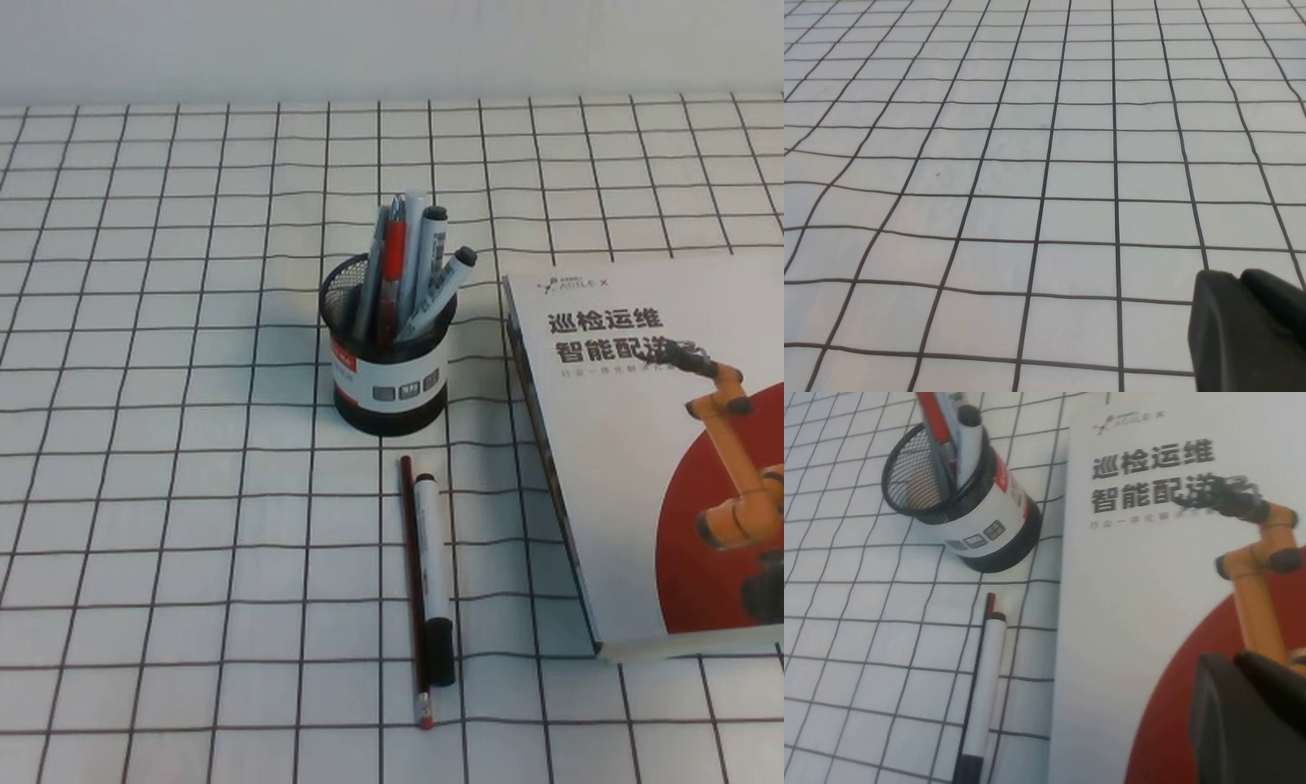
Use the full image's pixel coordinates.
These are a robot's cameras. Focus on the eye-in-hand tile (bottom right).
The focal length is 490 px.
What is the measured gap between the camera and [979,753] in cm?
7.7

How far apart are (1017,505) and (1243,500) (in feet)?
0.544

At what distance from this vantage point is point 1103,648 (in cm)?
29.0

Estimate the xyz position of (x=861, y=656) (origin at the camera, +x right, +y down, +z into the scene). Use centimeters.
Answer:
(-16.0, 5.7, 45.0)

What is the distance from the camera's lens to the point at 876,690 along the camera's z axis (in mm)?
425

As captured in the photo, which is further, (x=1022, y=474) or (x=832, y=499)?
(x=832, y=499)

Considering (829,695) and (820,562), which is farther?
(820,562)

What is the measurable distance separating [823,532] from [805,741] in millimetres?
236

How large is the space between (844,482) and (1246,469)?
1.505 feet

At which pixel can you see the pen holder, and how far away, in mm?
[988,535], 379 mm

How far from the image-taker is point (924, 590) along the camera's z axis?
1.493 ft

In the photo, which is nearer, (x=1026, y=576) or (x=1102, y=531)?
(x=1102, y=531)

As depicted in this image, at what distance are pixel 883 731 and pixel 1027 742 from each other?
13.0 centimetres

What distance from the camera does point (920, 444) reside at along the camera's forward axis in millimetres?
389

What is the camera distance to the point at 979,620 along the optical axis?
1.347ft

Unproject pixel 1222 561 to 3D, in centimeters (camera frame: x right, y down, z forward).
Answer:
(10.6, -1.8, 28.4)

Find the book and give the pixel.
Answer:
(1142,637)

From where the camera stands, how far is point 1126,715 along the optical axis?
0.878 ft

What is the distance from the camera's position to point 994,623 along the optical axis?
0.384 metres
